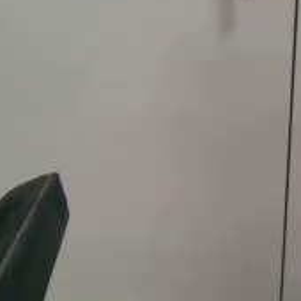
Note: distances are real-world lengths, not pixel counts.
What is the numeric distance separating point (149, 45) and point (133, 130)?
0.097 meters

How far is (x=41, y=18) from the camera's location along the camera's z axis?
0.548 meters

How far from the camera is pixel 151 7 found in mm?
519

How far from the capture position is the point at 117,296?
2.488 ft

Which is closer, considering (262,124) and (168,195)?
(262,124)

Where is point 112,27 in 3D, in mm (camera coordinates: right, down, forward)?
(-32, -109, 538)

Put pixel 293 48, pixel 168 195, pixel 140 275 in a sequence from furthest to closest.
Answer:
pixel 140 275 → pixel 168 195 → pixel 293 48

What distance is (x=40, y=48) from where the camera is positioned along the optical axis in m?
0.566

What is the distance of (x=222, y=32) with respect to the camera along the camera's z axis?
51.7cm

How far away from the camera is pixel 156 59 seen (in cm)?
54.7

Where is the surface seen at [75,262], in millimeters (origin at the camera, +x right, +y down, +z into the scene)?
(-95, 144, 735)

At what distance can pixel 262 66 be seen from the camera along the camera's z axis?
1.729 ft

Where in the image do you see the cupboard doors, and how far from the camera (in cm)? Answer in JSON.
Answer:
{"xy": [294, 69], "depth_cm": 52.2}

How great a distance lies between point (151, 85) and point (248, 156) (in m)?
0.123

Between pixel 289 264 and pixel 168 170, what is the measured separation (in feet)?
0.635

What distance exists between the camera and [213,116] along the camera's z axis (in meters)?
0.569

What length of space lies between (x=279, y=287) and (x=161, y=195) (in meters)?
0.200
